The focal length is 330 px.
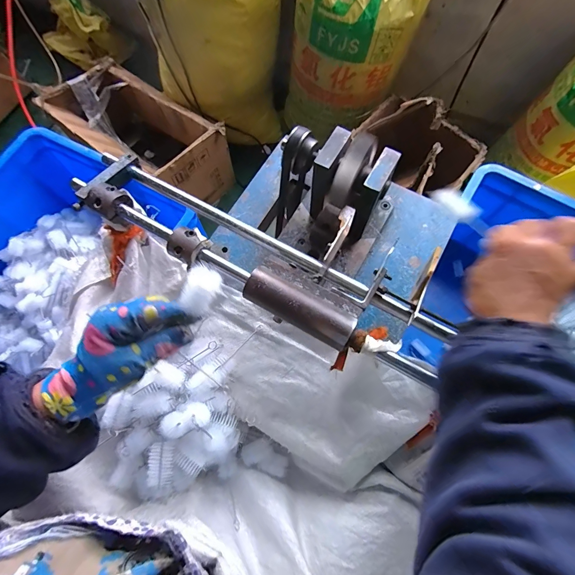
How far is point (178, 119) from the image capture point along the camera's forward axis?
1061mm

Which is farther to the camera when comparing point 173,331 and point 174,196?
point 174,196

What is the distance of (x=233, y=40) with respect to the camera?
0.935m

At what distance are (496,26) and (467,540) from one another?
4.271 ft

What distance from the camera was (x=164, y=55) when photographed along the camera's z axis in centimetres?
102.4

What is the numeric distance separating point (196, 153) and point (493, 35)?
37.88 inches

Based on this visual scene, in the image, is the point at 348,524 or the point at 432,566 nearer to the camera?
the point at 432,566

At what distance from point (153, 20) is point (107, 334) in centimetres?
106.2

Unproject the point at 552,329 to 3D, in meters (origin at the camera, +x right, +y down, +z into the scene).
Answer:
(0.194, 0.030, 0.242)

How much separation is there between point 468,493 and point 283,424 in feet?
0.739

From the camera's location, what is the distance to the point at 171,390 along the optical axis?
0.371 meters

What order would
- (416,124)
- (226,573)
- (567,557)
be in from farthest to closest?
1. (416,124)
2. (226,573)
3. (567,557)

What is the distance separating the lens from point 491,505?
0.209 meters

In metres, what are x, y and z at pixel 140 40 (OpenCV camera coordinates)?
(-0.675, -1.138, 1.521)

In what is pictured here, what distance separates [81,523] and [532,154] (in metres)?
1.184

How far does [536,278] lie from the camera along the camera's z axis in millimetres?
258

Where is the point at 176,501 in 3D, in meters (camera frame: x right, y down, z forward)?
(-0.127, 0.247, 0.381)

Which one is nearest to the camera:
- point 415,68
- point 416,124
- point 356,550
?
point 356,550

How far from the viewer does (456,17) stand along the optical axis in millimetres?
923

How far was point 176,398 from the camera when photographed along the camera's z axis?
37.1 cm

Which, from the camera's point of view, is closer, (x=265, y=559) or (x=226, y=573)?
(x=226, y=573)

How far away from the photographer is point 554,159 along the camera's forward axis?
86.3 cm

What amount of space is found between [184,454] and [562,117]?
1093mm
